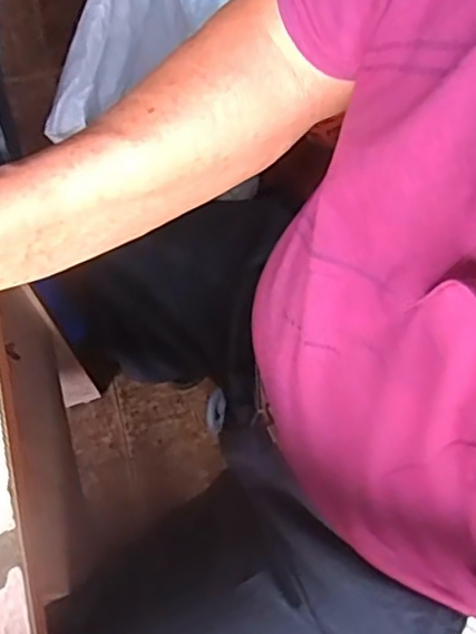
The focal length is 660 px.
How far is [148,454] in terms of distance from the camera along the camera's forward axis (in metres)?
1.132

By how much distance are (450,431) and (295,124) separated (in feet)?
0.618

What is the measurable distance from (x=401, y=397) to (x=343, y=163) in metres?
0.120

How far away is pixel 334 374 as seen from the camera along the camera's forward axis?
37.0 centimetres

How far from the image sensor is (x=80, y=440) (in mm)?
1138

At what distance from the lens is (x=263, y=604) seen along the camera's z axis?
51.1 centimetres

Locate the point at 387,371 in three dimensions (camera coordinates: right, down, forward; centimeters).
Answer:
(7.5, 2.7, 33.5)

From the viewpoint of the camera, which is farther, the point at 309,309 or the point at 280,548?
the point at 280,548

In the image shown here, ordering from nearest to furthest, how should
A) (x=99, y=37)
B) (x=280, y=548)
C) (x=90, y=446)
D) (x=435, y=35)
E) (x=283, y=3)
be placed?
(x=435, y=35) → (x=283, y=3) → (x=280, y=548) → (x=99, y=37) → (x=90, y=446)

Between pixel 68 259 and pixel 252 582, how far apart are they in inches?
11.32

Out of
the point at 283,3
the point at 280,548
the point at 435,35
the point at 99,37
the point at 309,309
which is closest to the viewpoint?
the point at 435,35

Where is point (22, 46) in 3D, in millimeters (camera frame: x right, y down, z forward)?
(-517, -649, 1521)

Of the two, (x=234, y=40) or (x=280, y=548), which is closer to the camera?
(x=234, y=40)

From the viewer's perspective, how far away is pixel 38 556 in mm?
581

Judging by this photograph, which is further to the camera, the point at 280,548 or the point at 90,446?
the point at 90,446

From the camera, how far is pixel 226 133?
35.1cm

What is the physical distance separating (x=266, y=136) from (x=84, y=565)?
86.3 centimetres

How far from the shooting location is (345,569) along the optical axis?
1.565 feet

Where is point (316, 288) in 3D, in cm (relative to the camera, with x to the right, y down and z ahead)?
(4.4, -1.7, 36.7)

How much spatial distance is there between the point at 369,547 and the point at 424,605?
0.054 m

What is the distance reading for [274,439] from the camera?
1.506 ft

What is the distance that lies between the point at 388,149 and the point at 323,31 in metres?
0.086

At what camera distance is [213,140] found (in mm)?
351
